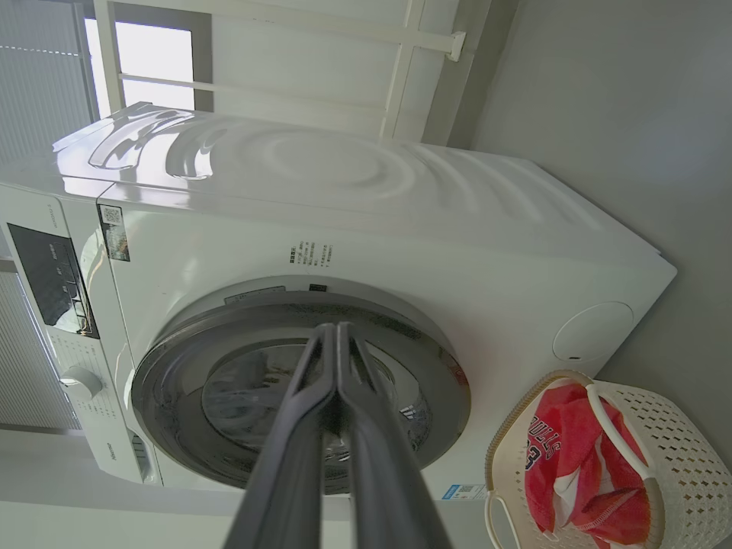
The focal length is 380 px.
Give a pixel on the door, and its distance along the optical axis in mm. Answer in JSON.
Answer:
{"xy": [203, 396], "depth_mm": 563}

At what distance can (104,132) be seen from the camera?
59.9cm

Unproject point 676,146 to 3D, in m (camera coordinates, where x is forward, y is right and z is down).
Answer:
(0.598, 0.454, -0.187)

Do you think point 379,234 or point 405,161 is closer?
point 379,234

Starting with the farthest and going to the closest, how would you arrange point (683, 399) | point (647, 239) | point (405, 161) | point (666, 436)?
1. point (405, 161)
2. point (647, 239)
3. point (683, 399)
4. point (666, 436)

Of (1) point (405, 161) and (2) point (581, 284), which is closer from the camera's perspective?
(2) point (581, 284)

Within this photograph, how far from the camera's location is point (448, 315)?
0.534 meters

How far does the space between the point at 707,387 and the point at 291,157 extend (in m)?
0.684

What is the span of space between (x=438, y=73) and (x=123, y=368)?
135.3 cm

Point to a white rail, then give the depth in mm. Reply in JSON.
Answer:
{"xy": [295, 30], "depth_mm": 1256}

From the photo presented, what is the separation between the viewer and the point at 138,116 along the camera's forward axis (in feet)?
2.351

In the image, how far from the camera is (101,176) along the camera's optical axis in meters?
0.465

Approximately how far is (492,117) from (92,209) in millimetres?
1118

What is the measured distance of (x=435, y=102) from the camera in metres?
1.411

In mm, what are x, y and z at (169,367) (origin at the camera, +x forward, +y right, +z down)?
(481, -271, 127)

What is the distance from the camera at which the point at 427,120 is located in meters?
1.465

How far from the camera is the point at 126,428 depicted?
0.634 metres

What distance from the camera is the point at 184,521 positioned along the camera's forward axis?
1.873 metres

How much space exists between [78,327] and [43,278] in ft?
0.282
